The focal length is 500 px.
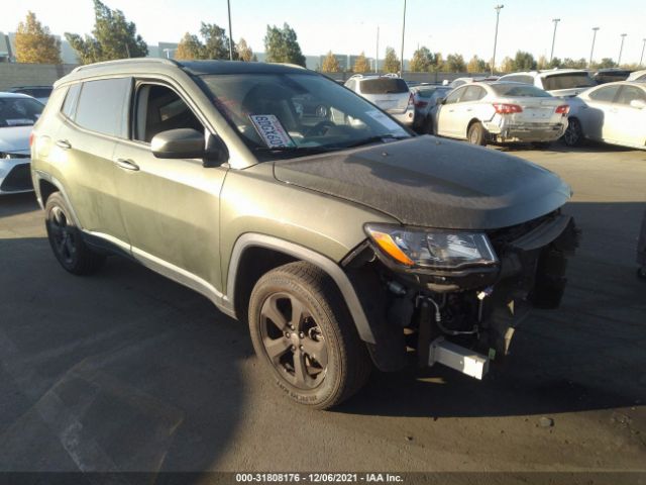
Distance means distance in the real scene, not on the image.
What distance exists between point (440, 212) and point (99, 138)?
2.92 m

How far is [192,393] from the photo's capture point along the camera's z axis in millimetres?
2980

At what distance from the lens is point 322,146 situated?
125 inches

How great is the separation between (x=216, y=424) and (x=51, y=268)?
334 cm

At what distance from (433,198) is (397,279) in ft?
1.39

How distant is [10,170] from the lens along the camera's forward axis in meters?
7.59

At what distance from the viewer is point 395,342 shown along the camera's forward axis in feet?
7.97

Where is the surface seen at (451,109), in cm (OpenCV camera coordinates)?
(319, -329, 1232)

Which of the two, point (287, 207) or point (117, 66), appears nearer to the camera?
point (287, 207)

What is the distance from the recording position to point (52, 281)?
475cm

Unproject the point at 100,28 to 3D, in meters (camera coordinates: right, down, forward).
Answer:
(-18.50, -17.75, 41.28)

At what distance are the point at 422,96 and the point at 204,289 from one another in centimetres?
1481

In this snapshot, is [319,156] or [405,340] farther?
[319,156]

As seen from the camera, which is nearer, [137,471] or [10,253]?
[137,471]

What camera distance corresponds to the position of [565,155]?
1105cm

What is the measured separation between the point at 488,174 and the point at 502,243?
1.53 feet

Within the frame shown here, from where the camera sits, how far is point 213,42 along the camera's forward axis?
4538 cm

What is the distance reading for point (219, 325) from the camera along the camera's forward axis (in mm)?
3789

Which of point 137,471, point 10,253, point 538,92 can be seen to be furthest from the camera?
point 538,92

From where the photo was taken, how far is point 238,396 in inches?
116

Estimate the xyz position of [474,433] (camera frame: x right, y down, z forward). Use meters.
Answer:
(0.79, 1.00, 2.59)

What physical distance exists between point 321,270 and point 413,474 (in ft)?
3.48

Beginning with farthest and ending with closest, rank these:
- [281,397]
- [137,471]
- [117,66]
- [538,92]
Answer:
[538,92] > [117,66] > [281,397] > [137,471]
